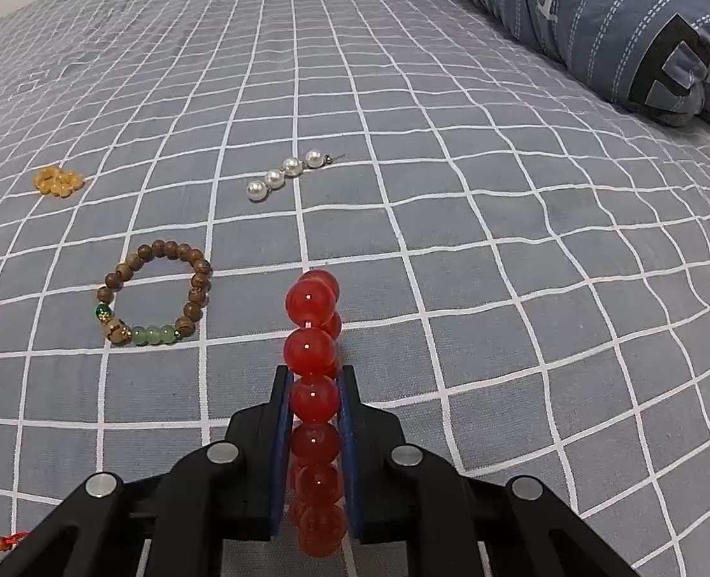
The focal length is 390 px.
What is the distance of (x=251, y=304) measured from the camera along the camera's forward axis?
0.578 feet

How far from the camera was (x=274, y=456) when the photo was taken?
7.4 cm

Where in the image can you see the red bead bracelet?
[311,351]

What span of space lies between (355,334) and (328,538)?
9.0 cm

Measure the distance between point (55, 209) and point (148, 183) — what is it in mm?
75

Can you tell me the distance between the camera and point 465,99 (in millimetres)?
300

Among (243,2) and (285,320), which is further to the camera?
(243,2)

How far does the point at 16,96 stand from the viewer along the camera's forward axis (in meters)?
0.360

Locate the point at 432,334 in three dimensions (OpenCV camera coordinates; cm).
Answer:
(3.4, 2.0, 17.2)

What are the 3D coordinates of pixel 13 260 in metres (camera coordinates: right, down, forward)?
(-0.217, -0.017, 0.180)

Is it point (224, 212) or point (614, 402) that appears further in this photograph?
point (224, 212)

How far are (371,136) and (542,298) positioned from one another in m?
0.155

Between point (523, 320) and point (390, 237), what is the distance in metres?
0.079

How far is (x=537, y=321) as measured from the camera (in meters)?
0.176

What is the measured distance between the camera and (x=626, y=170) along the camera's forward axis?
0.806 ft

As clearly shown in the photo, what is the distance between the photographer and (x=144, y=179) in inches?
8.89

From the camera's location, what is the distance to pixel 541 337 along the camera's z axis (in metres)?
0.171

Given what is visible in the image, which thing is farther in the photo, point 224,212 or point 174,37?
point 174,37
